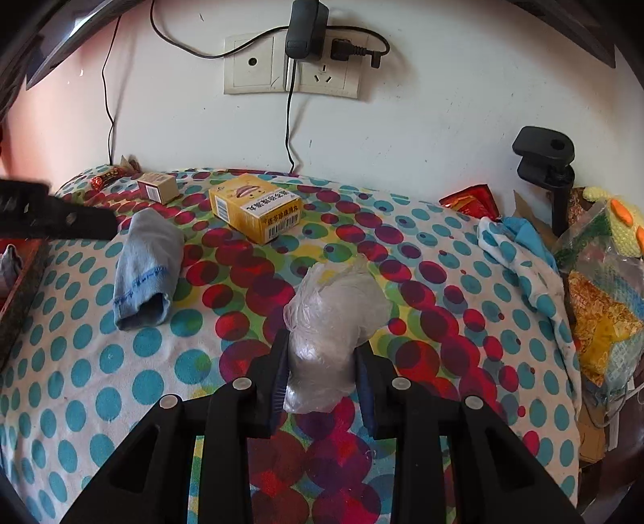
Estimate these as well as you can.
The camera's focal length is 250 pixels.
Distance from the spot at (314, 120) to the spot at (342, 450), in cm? ~31.8 centimetres
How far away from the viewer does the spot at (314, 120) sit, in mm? ~259 millimetres
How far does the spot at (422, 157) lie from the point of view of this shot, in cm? ~26.7 centimetres
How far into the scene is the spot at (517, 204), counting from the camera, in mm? ~262 millimetres
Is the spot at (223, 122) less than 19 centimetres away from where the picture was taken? nope
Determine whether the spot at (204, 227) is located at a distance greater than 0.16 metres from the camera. yep
